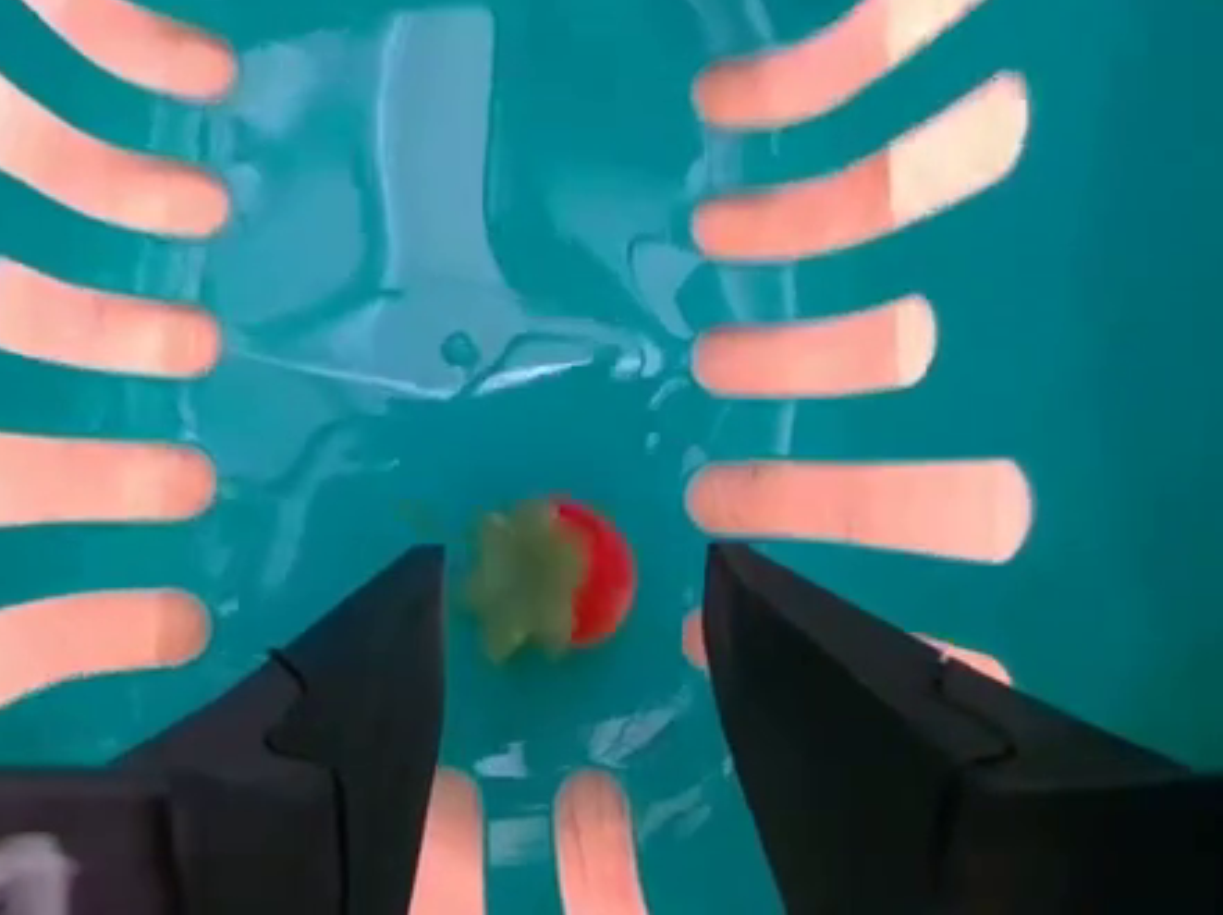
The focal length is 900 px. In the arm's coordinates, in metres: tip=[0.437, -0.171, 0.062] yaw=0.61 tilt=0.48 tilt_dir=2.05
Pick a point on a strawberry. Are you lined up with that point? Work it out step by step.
Strawberry: at (547, 580)
Spot straight below the gripper: (524, 562)
Offset right in the image ≈ 0.005 m
Offset up in the image ≈ -0.003 m
Image right, in the arm's axes = (cos(yaw), sin(yaw)) = (cos(0.61), sin(0.61)) = (0.820, 0.573)
Image up, in the arm's axes = (-sin(yaw), cos(yaw)) = (-0.573, 0.820)
Move = offset right × image right + offset up × image up = 0.005 × (0.820, 0.573) + (-0.003) × (-0.573, 0.820) = (0.006, 0.000) m
Goal = tip + move = (0.437, -0.171) + (0.006, 0.000) = (0.443, -0.171) m
Length of the move = √(0.006² + 0.000²) = 0.006 m
Lined up (within 0.02 m)? 0.006 < 0.02, so yes
